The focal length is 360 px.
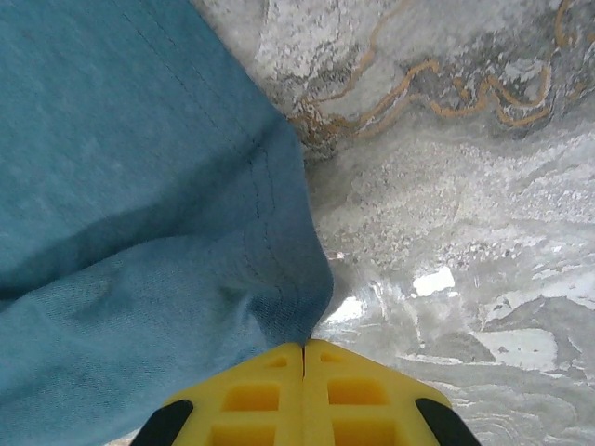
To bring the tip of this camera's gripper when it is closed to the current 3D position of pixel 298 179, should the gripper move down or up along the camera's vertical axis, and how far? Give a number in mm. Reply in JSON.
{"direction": "up", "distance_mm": 51}

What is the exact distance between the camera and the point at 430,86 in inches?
4.60

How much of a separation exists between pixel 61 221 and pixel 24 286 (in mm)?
38

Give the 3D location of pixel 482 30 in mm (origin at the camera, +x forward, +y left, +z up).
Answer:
(111, -57, 60)

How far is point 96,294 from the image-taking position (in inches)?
5.72

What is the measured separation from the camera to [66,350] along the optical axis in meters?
0.156

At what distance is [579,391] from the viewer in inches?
5.89

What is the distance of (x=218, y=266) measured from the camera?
13.8 centimetres

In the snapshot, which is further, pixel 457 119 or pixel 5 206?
pixel 5 206

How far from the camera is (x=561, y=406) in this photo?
0.152 metres

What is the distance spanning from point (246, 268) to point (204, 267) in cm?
1.6

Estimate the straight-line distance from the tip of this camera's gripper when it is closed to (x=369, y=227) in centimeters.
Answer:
5.7

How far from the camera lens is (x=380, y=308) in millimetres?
142

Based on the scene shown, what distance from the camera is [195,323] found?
0.142 meters

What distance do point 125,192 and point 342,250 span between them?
0.280 ft

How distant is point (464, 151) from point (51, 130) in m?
0.147

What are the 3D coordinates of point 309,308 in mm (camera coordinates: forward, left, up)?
(135, -4, -32)

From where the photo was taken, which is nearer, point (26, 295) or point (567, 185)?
point (567, 185)

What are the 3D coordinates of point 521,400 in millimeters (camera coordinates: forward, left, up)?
(152, -94, -75)

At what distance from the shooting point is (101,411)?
0.538ft

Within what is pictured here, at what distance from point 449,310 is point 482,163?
58mm

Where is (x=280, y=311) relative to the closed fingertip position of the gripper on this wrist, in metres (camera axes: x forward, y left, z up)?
(0.041, 0.008, 0.003)

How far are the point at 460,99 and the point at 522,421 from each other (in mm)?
139

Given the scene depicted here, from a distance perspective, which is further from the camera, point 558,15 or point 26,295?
point 26,295

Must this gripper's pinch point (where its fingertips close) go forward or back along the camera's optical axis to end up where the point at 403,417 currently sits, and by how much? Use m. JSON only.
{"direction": "back", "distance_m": 0.035}
